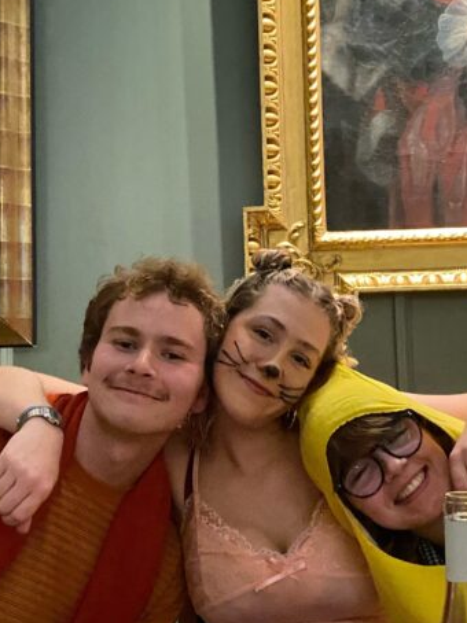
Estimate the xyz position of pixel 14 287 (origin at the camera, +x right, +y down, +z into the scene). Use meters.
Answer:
(-0.51, -0.06, 2.21)

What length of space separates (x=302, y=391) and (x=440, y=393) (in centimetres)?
80

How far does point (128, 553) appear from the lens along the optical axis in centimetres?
138

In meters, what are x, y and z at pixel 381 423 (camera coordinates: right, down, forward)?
(0.22, 0.17, 1.38)

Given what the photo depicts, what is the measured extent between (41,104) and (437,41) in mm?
964

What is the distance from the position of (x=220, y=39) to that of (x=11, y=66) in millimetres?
502

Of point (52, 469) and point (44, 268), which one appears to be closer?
point (52, 469)

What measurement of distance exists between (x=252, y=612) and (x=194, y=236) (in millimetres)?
1057

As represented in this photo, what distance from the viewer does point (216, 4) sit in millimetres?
2280

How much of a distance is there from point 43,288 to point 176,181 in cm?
41

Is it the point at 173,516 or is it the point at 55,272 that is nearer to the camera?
the point at 173,516

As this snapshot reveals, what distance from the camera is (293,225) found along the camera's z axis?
7.08ft

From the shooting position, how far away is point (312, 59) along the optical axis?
2163mm

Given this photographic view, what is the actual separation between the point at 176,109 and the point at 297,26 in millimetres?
352

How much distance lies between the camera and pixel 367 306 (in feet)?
7.18

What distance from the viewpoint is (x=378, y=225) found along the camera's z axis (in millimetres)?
2155

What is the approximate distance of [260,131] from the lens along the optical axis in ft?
7.37

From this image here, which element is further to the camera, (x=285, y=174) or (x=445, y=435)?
(x=285, y=174)

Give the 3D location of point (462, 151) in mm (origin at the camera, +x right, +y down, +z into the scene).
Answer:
(533, -373, 2146)

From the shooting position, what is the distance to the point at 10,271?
222 centimetres

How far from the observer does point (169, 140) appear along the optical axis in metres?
2.28
